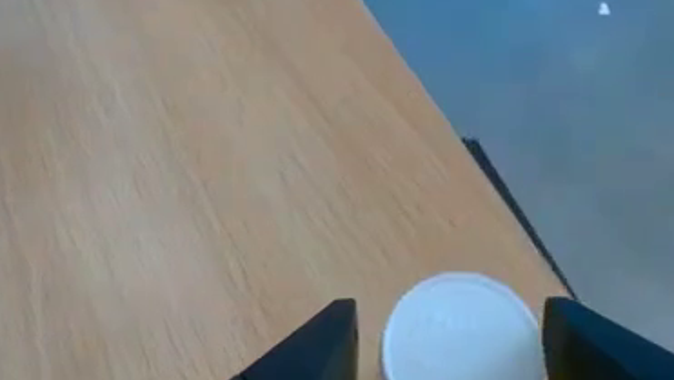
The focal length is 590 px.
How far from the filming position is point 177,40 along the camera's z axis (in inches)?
7.92

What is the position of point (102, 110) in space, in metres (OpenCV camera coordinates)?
(-0.070, -0.024, 0.189)

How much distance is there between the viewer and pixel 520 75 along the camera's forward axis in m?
1.451

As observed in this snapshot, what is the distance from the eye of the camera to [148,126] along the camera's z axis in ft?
0.611

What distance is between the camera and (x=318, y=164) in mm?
178

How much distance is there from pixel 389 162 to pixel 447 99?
128.5 centimetres

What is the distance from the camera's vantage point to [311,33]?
0.663ft

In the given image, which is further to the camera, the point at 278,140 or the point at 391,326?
the point at 278,140

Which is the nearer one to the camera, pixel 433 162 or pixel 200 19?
pixel 433 162

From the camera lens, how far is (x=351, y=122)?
0.185 meters

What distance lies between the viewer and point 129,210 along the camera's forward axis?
173 millimetres

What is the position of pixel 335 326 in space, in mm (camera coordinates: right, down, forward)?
(0, 21, 91)

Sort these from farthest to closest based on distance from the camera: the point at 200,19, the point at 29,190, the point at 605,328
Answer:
the point at 200,19 → the point at 29,190 → the point at 605,328

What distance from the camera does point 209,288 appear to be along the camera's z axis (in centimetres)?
16.2

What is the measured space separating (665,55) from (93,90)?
1620 mm

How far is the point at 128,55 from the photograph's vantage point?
0.653 ft

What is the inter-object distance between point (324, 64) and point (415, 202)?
5.7cm

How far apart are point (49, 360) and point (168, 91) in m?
0.085

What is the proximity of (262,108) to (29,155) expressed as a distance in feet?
0.224

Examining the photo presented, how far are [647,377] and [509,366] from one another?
2.4cm

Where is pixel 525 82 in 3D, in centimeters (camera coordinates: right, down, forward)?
(47.2, -26.7, 143.9)

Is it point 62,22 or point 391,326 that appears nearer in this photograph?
point 391,326

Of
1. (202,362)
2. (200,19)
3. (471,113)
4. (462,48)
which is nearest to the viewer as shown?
(202,362)
